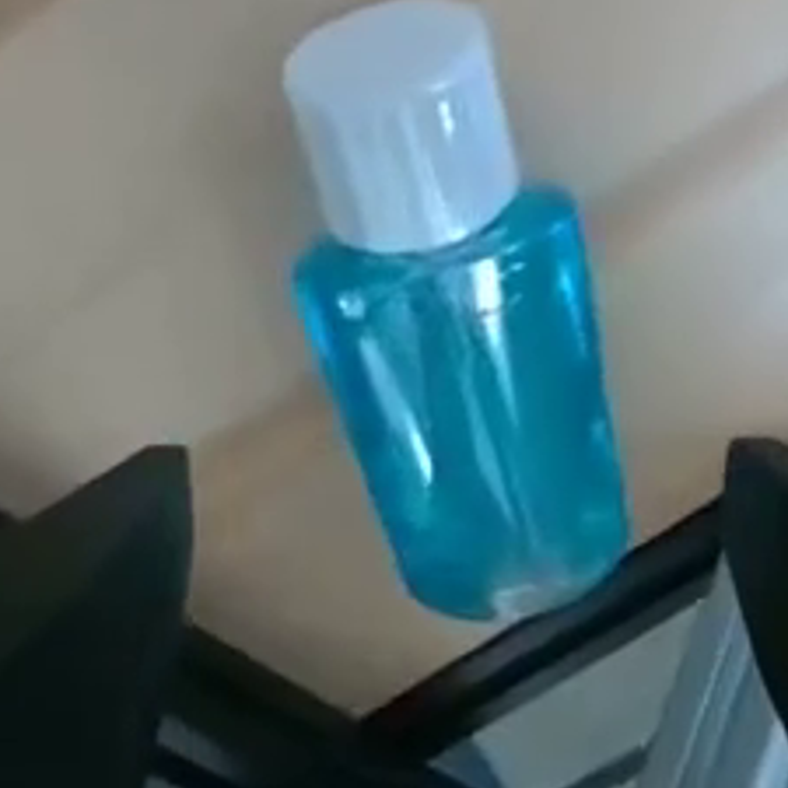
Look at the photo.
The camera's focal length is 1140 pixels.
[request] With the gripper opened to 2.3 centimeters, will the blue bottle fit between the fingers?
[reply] Nope.
